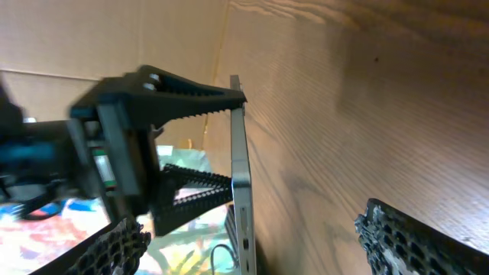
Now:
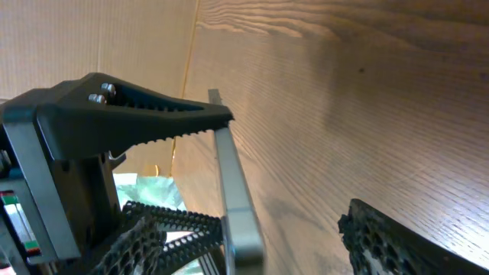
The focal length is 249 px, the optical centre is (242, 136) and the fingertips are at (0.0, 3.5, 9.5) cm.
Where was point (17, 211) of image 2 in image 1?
[104, 160]
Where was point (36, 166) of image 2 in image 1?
[114, 132]
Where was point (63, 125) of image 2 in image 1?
[132, 106]
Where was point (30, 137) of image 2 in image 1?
[112, 113]
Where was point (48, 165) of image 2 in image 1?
[122, 131]
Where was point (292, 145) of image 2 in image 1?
[310, 126]
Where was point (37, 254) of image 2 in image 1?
[112, 190]
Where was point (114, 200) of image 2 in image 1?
[157, 161]
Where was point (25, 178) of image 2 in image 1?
[108, 139]
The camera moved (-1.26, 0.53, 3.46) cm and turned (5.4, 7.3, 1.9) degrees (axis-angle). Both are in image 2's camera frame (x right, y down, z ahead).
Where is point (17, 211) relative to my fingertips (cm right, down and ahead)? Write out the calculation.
In image 1: (104, 160)
Lens distortion: small
With the camera's turn undone = (104, 160) rotated by (-5.4, -7.3, -1.9) degrees = (58, 193)
Disparity in x = 58 - 17 = 41 px
Pixels from centre = 58 - 242 = -184 px
Depth = (focal length * move right - pixels from centre * move ahead) / disparity = (249 * (-1.26) - (-184) * 3.46) / 41 = (-313.74 - (-636.64)) / 41 = 322.9 / 41 = 7.9 cm
Right of the camera = (x - centre x) * depth / focal length = (17 - 242) * 7.9 / 249 = -7.1 cm
Down from the camera = (y - centre y) * depth / focal length = (211 - 136) * 7.9 / 249 = 2.4 cm
From the fingertips = (right, down, depth) - fingertips = (-7.1, 2.4, 7.9) - (0.0, 3.5, 9.5) = (-7.1, -1.1, -1.6) cm
Between the fingers? no
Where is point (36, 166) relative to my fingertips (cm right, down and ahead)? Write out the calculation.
In image 1: (114, 132)
Lens distortion: small
With the camera's turn undone = (114, 132) rotated by (-5.4, -7.3, -1.9) degrees = (71, 161)
Disparity in x = 71 - 36 = 35 px
Pixels from centre = 71 - 242 = -171 px
Depth = (focal length * move right - pixels from centre * move ahead) / disparity = (249 * (-1.26) - (-171) * 3.46) / 35 = (-313.74 - (-591.66)) / 35 = 277.92 / 35 = 7.9 cm
Right of the camera = (x - centre x) * depth / focal length = (36 - 242) * 7.9 / 249 = -6.5 cm
Down from the camera = (y - centre y) * depth / focal length = (166 - 136) * 7.9 / 249 = 1.0 cm
From the fingertips = (right, down, depth) - fingertips = (-6.5, 1.0, 7.9) - (0.0, 3.5, 9.5) = (-6.5, -2.5, -1.6) cm
Between the fingers? no
